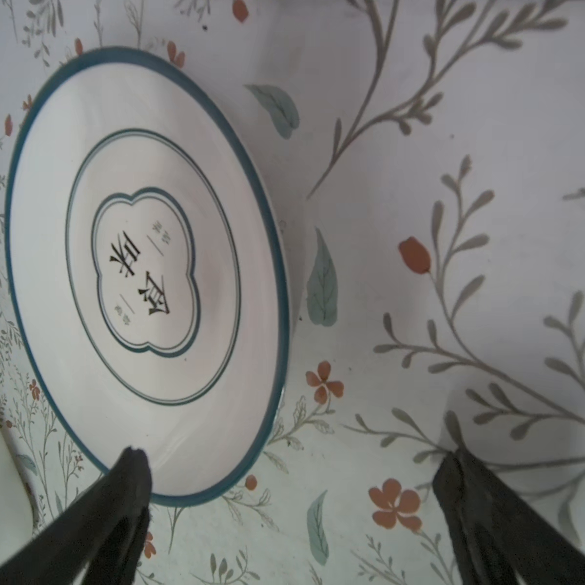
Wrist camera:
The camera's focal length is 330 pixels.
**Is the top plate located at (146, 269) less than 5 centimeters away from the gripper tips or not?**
No

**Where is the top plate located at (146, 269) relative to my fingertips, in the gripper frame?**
Left: 7.4 centimeters, up: 2.6 centimeters and forward: 7.9 centimeters

